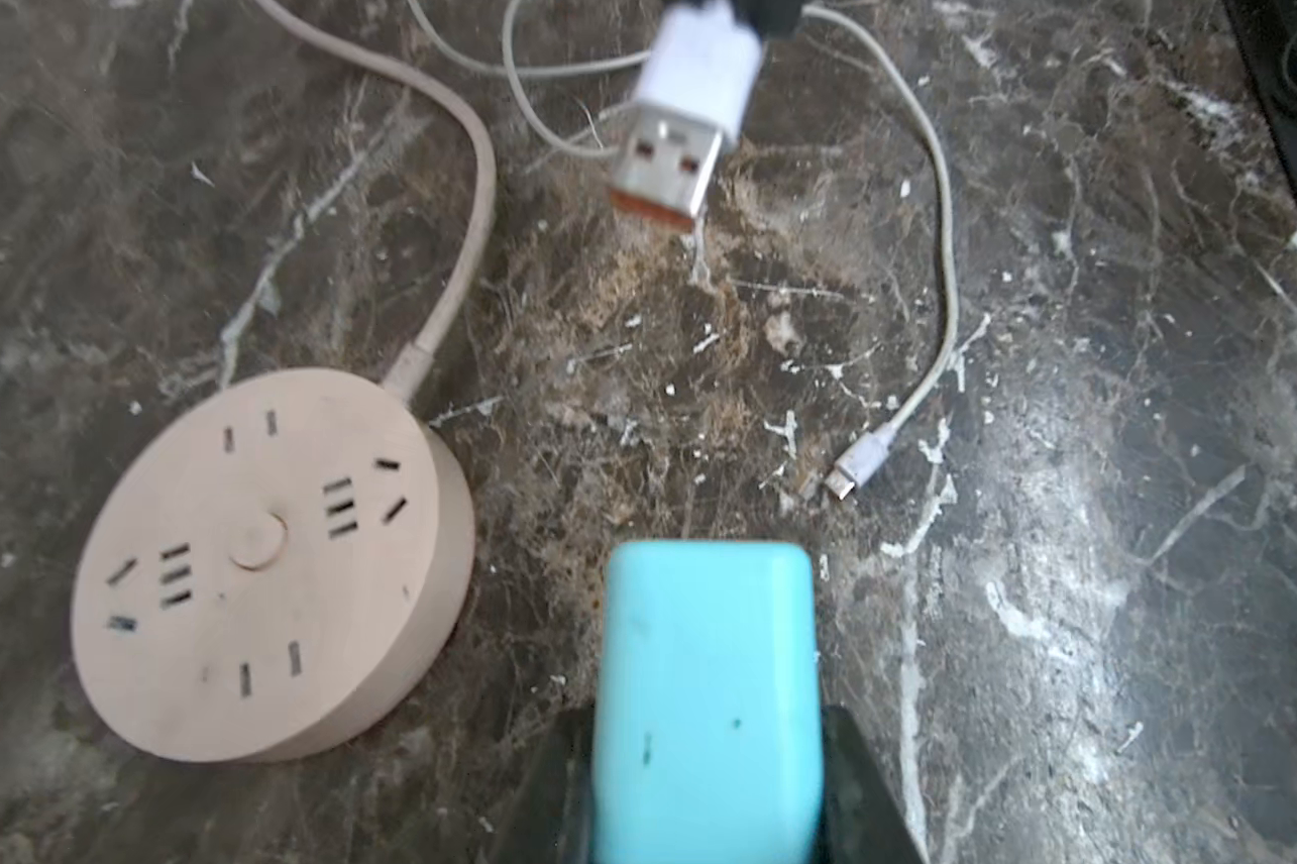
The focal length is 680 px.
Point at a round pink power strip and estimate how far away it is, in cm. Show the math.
Pixel: (274, 572)
Edge pixels: (142, 454), (397, 701)
Size in the image = √((397 − 142)² + (701 − 454)²) = 355 px
Actual size ≈ 10.4 cm
Depth = focal length × actual size / size in the image = 680 × 10.4 / 355 = 19.9 cm
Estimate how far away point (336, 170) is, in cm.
28.7
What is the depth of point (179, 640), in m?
0.18
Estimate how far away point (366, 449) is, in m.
0.20
